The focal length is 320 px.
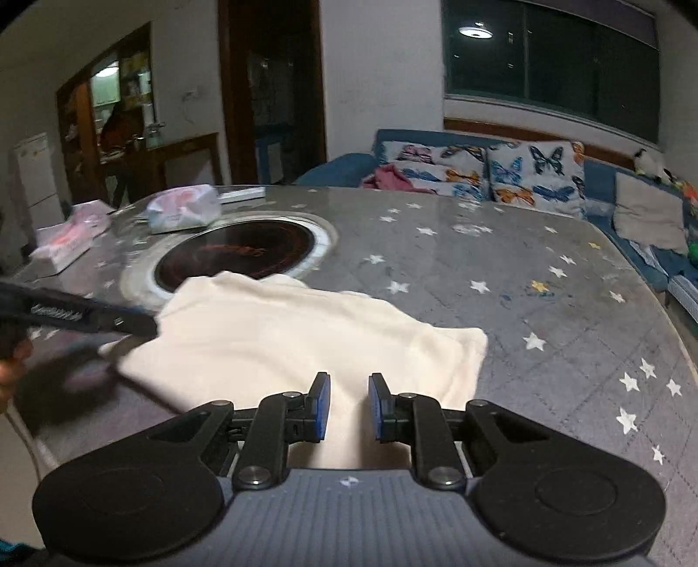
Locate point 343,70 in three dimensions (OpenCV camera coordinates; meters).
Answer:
(-0.030, -1.552, 1.770)

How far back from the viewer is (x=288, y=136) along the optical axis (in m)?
3.466

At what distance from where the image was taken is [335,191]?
663mm

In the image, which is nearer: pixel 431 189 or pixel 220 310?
pixel 220 310

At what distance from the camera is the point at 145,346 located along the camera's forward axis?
0.734 ft

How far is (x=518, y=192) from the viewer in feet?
5.223

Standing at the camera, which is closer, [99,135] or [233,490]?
[233,490]

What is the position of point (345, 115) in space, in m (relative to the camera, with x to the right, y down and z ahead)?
(-0.018, -1.277, 1.952)

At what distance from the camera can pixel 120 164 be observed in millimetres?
1903

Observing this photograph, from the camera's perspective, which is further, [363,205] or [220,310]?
[363,205]

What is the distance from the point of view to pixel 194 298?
0.284 metres

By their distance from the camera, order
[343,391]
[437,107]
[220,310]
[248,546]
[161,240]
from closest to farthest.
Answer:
[248,546] → [343,391] → [220,310] → [161,240] → [437,107]

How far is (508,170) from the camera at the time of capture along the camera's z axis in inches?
62.81

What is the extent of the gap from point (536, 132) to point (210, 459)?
2581 millimetres

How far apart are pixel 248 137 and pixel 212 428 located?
2918mm

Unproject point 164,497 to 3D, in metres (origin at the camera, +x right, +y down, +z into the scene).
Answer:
(-0.033, 0.035, 0.044)

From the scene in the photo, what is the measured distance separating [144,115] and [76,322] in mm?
3706

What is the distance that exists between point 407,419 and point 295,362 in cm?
11.0

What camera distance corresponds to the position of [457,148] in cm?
167.8

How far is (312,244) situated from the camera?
441mm

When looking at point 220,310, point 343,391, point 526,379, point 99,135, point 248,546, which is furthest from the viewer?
point 99,135

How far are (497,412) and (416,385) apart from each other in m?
0.096

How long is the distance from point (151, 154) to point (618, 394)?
2540mm
